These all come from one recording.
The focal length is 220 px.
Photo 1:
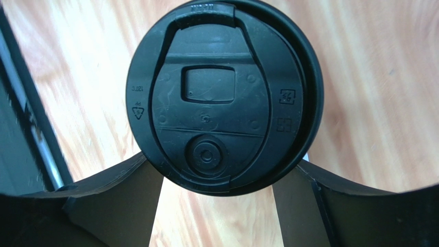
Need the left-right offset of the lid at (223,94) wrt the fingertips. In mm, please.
3mm right
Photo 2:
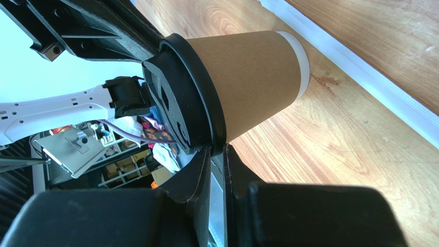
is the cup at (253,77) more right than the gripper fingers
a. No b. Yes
b.
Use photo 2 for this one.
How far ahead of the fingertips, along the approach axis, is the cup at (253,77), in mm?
30mm
